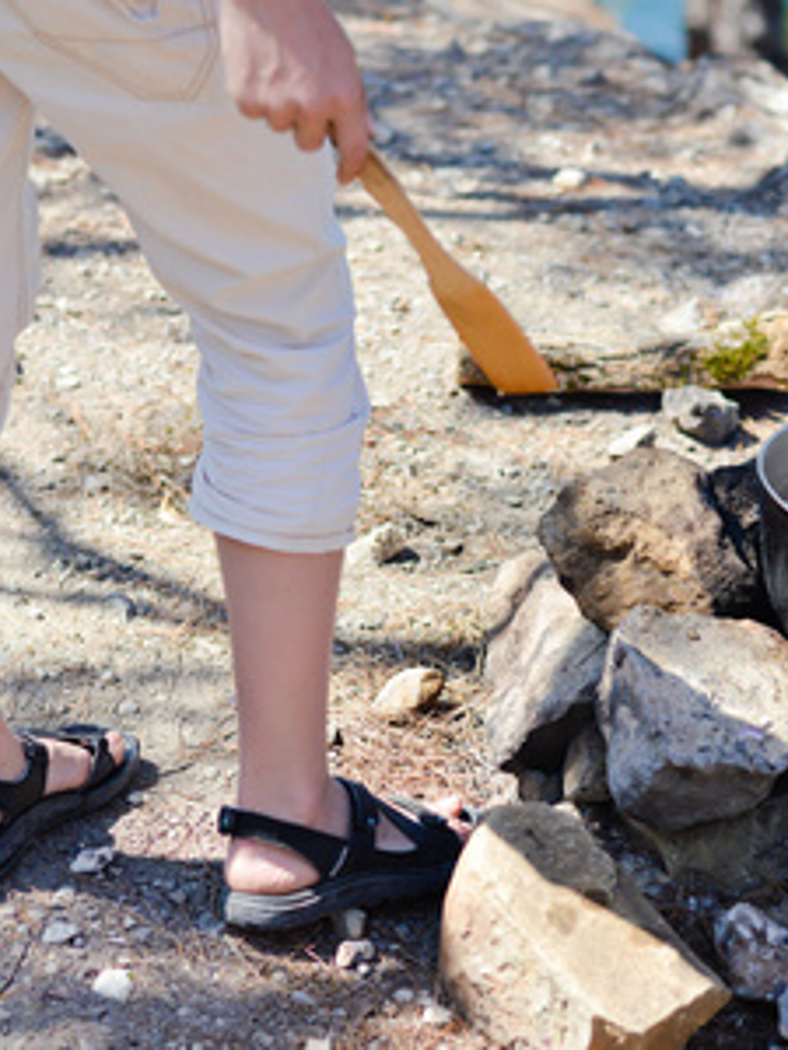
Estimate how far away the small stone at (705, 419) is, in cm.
387.9
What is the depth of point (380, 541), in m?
3.45
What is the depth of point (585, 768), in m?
2.70
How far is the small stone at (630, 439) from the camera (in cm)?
385.5
